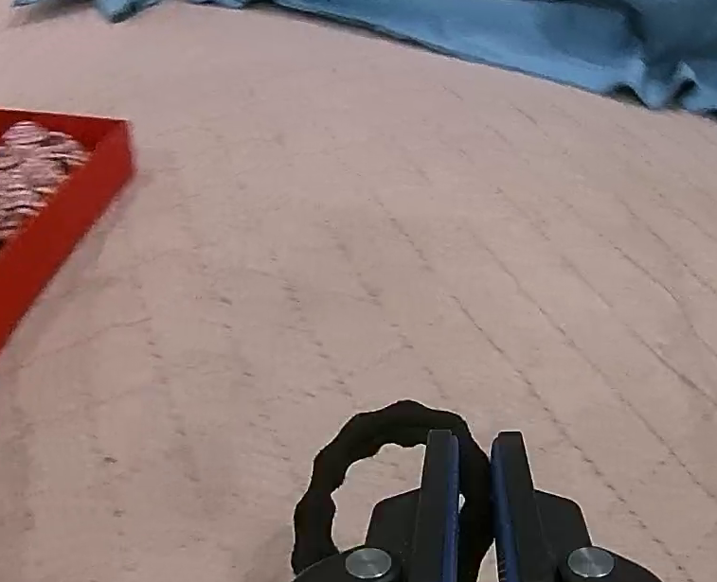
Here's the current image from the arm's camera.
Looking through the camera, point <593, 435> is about 0.211 m away.
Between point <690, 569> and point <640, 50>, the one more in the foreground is point <690, 569>.
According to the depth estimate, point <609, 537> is 0.180 m from the camera.
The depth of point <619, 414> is 0.218 m.
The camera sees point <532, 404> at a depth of 0.223 m.
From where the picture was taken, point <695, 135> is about 0.392 m away.
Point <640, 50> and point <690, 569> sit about 0.460 m from each other.
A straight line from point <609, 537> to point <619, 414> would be 0.057 m long.
